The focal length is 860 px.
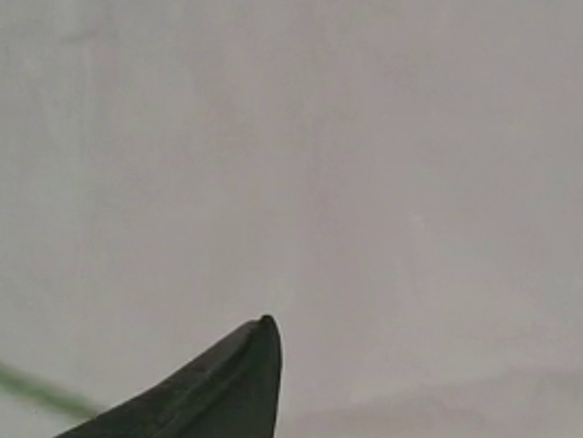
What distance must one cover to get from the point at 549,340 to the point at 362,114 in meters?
0.10

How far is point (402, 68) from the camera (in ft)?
0.83

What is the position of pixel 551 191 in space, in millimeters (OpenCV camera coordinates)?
(78, -8, 251)

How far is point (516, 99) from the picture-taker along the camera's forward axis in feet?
0.80

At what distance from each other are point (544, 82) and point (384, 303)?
10.0cm

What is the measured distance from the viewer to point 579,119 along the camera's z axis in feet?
0.78

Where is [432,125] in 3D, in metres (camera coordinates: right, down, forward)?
(0.043, -0.028, 0.259)

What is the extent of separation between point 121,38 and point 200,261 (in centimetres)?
8.4

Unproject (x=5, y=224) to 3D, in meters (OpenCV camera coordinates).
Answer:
(-0.109, 0.002, 0.359)

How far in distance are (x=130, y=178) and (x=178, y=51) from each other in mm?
56

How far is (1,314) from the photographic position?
38.8 centimetres

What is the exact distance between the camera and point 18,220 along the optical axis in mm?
354

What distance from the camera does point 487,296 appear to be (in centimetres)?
27.9

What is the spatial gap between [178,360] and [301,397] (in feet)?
0.17

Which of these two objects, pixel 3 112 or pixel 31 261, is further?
pixel 31 261

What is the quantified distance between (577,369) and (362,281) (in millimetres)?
79

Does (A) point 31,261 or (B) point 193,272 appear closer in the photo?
(B) point 193,272

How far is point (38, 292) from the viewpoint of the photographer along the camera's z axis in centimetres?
37.1

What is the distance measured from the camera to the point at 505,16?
233 millimetres

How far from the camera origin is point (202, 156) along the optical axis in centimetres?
30.2
